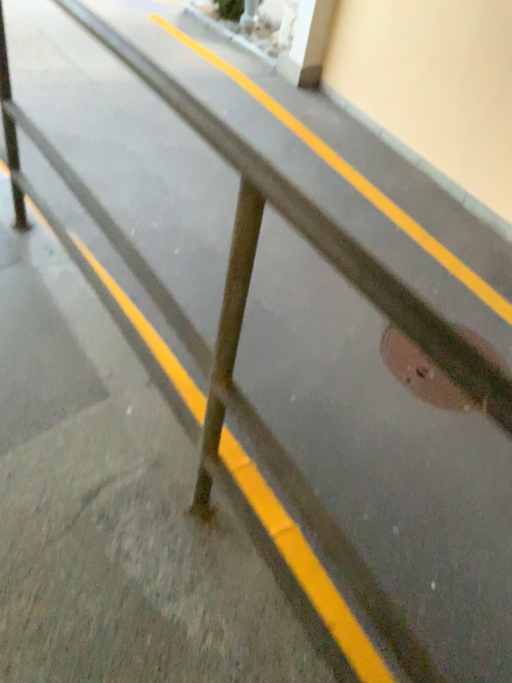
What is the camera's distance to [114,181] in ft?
14.5

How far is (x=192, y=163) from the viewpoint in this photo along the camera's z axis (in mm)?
4891

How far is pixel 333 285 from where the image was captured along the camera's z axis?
3844mm

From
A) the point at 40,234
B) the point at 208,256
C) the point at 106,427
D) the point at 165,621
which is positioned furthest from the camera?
the point at 208,256

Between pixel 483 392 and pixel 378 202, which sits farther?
pixel 378 202

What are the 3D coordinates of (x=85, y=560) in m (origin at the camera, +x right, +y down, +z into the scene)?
(-0.39, 0.51, 1.31)

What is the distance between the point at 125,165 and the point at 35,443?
3623 mm

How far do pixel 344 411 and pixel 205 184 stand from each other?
2368 millimetres

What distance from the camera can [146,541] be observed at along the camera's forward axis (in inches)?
53.6

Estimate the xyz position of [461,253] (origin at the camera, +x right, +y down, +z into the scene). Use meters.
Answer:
(1.58, -0.62, 4.40)

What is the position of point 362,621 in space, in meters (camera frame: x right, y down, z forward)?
(0.42, 1.12, 2.24)

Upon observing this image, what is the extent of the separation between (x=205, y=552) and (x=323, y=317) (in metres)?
2.33

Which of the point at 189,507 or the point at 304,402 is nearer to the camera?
the point at 189,507

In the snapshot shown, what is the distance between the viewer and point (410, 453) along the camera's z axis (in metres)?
2.88

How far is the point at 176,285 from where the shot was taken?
11.1 feet

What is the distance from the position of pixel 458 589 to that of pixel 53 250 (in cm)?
213

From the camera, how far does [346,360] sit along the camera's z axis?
3.31m

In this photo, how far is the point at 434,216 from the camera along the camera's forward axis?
4609mm

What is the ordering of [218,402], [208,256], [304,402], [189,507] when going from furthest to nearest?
[208,256] → [304,402] → [189,507] → [218,402]

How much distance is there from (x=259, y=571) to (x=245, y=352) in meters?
2.02

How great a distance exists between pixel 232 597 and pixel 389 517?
1.47 meters

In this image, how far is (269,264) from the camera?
13.3 ft

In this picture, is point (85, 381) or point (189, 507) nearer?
point (189, 507)
